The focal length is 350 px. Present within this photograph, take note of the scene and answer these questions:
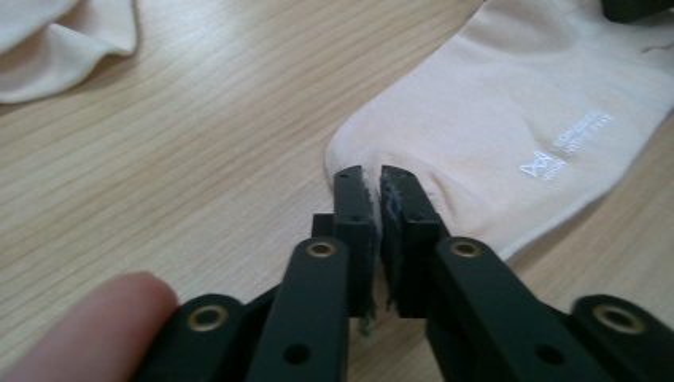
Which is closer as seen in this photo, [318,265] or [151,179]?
[318,265]

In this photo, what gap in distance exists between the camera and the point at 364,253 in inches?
2.98

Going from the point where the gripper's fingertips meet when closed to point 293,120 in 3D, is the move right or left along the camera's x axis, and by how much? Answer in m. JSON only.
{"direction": "left", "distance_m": 0.026}

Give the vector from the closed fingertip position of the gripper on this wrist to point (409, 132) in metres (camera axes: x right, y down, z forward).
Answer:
(0.015, -0.027, 0.002)

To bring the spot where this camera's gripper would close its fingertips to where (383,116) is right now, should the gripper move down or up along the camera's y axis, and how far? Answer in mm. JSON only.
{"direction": "up", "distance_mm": 33}

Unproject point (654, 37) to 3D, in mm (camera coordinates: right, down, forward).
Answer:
(141, -68, 153)

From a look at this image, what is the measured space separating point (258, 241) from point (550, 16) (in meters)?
0.150

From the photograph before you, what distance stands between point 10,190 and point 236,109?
7.9 centimetres

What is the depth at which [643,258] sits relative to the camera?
110 mm

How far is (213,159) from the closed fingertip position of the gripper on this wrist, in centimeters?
5.7

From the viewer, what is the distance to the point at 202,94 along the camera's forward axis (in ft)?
0.443

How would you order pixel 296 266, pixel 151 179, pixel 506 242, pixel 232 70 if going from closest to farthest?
pixel 296 266 < pixel 506 242 < pixel 151 179 < pixel 232 70

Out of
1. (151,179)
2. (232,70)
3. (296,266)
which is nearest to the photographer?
(296,266)

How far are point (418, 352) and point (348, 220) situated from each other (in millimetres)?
49

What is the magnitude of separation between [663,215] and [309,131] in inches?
4.97

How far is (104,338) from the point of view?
1.95 inches

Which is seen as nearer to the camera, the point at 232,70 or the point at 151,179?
the point at 151,179

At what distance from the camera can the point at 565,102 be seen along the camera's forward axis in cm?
12.7

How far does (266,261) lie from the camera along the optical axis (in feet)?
0.350

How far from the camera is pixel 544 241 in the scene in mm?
110

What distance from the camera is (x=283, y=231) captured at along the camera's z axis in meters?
0.111

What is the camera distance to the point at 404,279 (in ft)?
0.257

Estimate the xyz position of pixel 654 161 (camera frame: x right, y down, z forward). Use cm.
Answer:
(11.7, -1.1, 12.7)

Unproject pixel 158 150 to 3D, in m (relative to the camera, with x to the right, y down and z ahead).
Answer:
(-0.064, -0.015, 0.123)

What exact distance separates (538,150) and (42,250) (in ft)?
0.529

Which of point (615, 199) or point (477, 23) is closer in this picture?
point (615, 199)

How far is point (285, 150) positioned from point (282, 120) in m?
0.014
